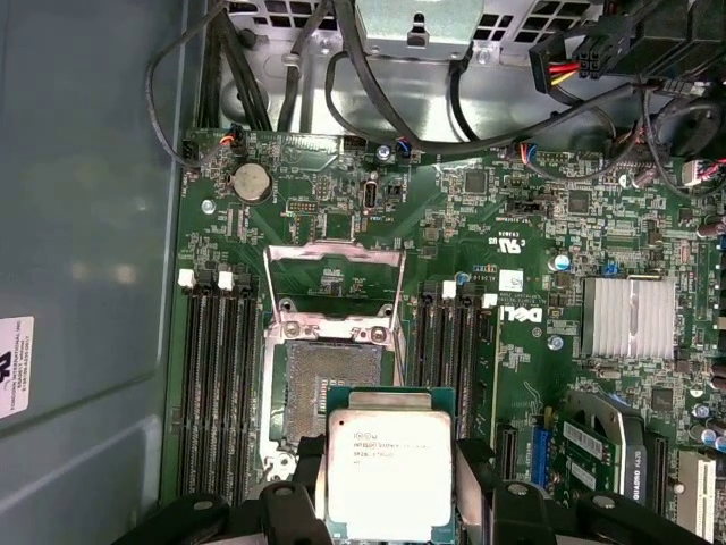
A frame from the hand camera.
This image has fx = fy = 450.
Looking at this photo, what's the depth of the motherboard at 511,217? (in metres)
0.248 m.
Looking at this photo, what's the depth of the cpu at 388,470? (in metres)
0.147 m.
Looking at this photo, what's the depth of pixel 328,236? (in metres)
0.247 m.
Looking at this photo, what's the depth of pixel 675,360? (in metres)
0.245 m.
